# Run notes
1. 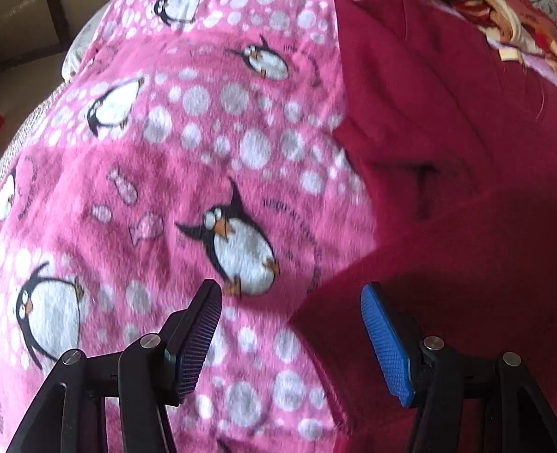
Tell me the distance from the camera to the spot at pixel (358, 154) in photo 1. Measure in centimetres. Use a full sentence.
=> Measured from the camera, the spot at pixel (358, 154) in photo 1 is 16.6 centimeters away.
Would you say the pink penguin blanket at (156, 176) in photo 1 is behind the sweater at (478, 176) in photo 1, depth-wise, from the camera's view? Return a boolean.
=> False
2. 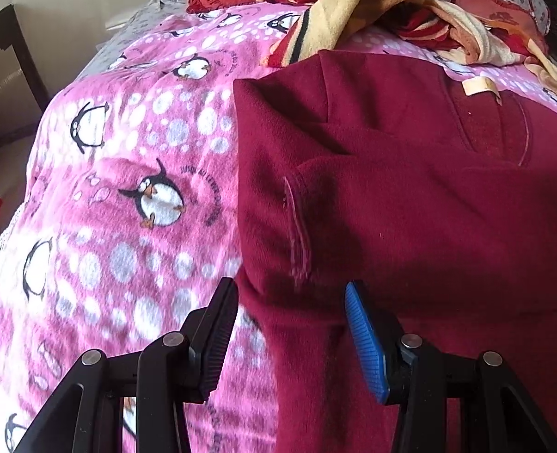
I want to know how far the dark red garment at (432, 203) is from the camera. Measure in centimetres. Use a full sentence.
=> The dark red garment at (432, 203) sits 16.0 centimeters from the camera.
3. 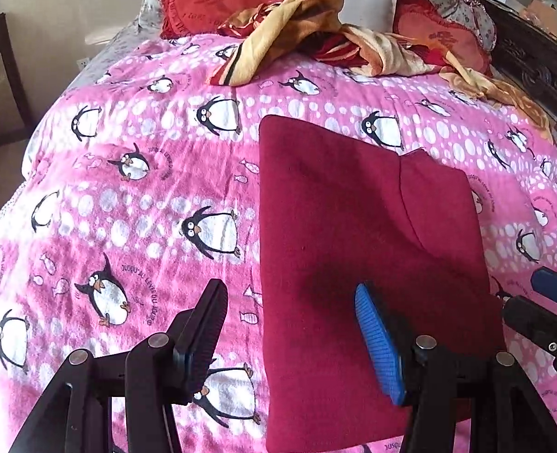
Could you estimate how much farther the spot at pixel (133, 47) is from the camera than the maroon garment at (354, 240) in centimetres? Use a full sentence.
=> The spot at pixel (133, 47) is more remote from the camera than the maroon garment at (354, 240) by 38.4 centimeters.
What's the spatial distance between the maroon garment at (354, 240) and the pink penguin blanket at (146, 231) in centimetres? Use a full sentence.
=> Between the maroon garment at (354, 240) and the pink penguin blanket at (146, 231), the distance is 17.7 centimeters.
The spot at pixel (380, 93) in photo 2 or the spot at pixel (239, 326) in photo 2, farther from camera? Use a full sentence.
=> Seen from the camera, of the spot at pixel (380, 93) in photo 2 and the spot at pixel (239, 326) in photo 2 the further one is the spot at pixel (380, 93) in photo 2.
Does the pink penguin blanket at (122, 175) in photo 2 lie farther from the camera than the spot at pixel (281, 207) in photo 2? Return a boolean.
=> True
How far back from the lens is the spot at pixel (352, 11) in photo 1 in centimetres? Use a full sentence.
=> The spot at pixel (352, 11) in photo 1 has a depth from the camera of 17.1 centimeters.
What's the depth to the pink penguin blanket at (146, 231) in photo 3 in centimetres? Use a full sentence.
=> The distance from the camera to the pink penguin blanket at (146, 231) in photo 3 is 23.7 centimeters.
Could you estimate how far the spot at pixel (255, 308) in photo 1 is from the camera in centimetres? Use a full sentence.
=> The spot at pixel (255, 308) in photo 1 lies at roughly 13.6 centimeters from the camera.
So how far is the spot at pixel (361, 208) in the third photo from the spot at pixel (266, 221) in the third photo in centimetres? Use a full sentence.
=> The real-world distance between the spot at pixel (361, 208) in the third photo and the spot at pixel (266, 221) in the third photo is approximately 7.2 centimeters.
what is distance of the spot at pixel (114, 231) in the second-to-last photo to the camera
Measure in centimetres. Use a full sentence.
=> In camera coordinates, the spot at pixel (114, 231) in the second-to-last photo has a depth of 16.3 centimeters.
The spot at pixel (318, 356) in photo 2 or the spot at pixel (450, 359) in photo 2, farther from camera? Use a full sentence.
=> Between the spot at pixel (318, 356) in photo 2 and the spot at pixel (450, 359) in photo 2, the object deeper in the scene is the spot at pixel (318, 356) in photo 2.
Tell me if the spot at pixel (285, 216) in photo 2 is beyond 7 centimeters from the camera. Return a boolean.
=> True
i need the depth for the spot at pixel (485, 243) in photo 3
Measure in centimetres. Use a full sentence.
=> Relative to the camera, the spot at pixel (485, 243) in photo 3 sits at a depth of 26.0 centimeters.
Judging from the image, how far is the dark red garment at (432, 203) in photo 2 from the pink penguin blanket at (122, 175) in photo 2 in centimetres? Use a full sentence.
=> The dark red garment at (432, 203) in photo 2 and the pink penguin blanket at (122, 175) in photo 2 are 21.7 centimeters apart.
